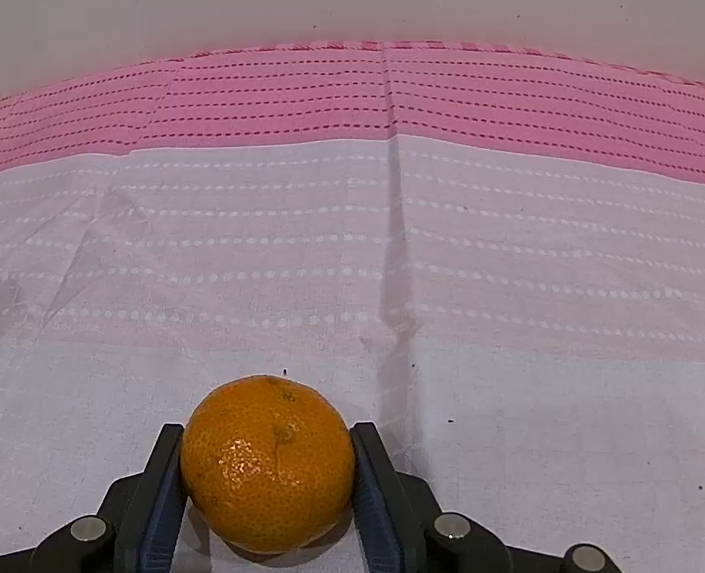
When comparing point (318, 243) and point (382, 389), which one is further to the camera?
point (318, 243)

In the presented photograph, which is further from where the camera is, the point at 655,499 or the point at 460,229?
the point at 460,229

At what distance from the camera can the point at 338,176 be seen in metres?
0.212

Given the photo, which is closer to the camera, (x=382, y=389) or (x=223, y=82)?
(x=382, y=389)

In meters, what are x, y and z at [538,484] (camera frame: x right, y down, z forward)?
(0.053, 0.052, 0.116)

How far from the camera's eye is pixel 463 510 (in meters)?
0.111

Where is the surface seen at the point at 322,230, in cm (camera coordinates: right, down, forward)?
(-1.1, -2.2, 18.6)

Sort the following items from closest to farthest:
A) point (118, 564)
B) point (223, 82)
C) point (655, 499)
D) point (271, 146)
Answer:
point (118, 564)
point (655, 499)
point (271, 146)
point (223, 82)

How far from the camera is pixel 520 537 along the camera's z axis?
105 millimetres

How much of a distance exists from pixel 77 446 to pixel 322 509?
8.3 cm

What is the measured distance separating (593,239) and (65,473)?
215 millimetres

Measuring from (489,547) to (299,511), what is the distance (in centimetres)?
3.9

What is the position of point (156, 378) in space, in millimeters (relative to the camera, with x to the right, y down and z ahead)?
(-61, 29, 139)

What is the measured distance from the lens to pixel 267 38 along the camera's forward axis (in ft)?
1.080

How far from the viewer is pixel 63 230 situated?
192mm

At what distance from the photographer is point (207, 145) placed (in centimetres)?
23.7

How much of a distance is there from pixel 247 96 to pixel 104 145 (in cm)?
9.2

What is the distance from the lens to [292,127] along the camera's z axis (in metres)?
0.246

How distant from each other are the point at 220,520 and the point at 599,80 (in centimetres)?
36.4

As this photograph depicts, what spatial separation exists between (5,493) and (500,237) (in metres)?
0.199

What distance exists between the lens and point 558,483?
11.6 centimetres

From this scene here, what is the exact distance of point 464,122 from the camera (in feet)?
0.816

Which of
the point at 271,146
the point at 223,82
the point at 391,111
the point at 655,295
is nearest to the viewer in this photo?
the point at 655,295
